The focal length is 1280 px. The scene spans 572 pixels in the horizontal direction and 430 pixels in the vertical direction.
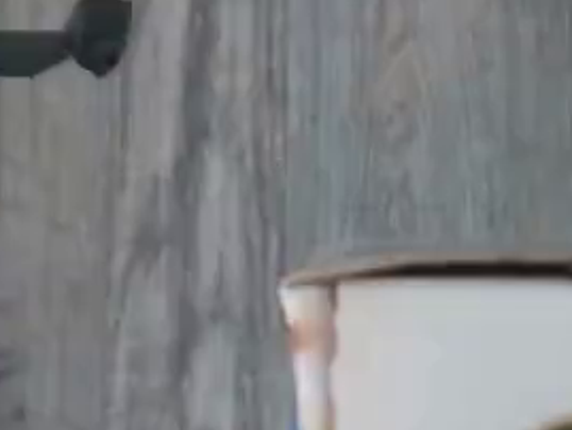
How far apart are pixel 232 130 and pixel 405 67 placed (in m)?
0.074

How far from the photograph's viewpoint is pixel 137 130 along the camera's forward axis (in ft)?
1.683

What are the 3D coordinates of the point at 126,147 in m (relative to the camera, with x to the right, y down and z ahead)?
(-0.064, -0.027, 0.513)

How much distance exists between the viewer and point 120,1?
517 millimetres

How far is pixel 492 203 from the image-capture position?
0.506 meters

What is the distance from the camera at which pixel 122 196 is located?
1.678 ft

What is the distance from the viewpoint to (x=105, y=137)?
51.3 cm

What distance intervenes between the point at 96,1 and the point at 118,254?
0.103 meters

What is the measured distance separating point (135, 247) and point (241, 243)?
0.042m

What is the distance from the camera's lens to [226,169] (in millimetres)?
510

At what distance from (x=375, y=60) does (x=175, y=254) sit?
111 millimetres

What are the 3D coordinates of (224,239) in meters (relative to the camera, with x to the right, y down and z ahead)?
(-0.024, 0.010, 0.509)

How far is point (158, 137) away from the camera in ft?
1.681

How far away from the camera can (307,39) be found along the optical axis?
0.512 meters

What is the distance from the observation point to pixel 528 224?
0.505 metres

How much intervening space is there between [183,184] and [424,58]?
109 millimetres

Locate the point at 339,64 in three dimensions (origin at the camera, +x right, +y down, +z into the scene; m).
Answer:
(0.021, -0.060, 0.511)
